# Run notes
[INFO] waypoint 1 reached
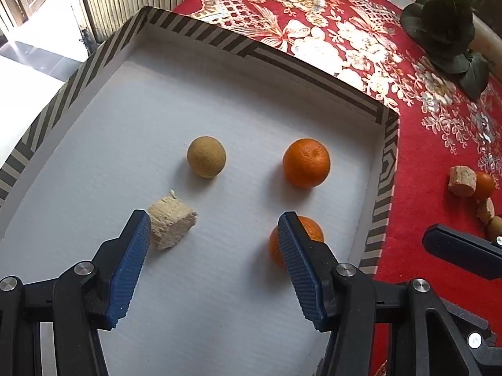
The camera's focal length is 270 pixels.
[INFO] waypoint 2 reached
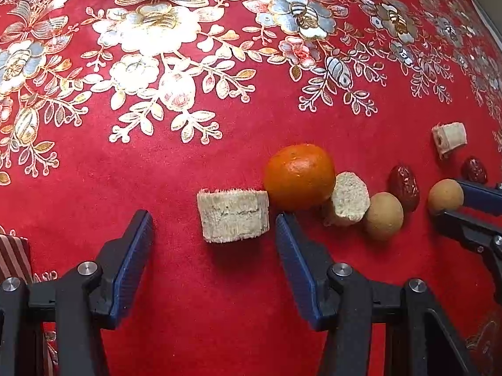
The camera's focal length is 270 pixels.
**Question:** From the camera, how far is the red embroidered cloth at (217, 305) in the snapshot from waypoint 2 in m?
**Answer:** The depth is 0.115 m.

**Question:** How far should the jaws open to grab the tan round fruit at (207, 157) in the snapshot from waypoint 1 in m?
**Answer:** Something like 0.025 m.

